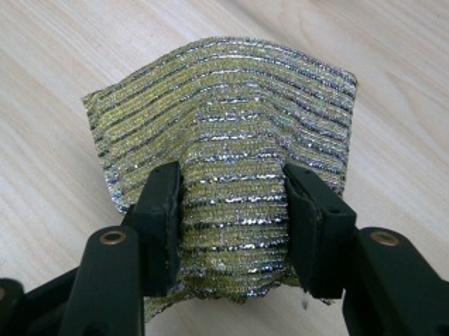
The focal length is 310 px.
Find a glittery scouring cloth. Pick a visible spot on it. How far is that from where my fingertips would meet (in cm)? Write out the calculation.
Where the fingertips would meet: at (227, 187), depth ≈ 11.2 cm
Glittery scouring cloth: at (235, 108), depth ≈ 9.9 cm
Ahead = object depth − fingertip depth = 9.9 − 11.2 = -1.3 cm
Right of the fingertips ≈ 0.2 cm
Down from the fingertips ≈ -2.6 cm
Distance = √(ahead² + right² + down²) = √((-1.3)² + 0.2² + (-2.6)²) = 2.9 cm
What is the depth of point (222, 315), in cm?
14.9
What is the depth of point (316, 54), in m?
0.195
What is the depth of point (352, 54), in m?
0.197
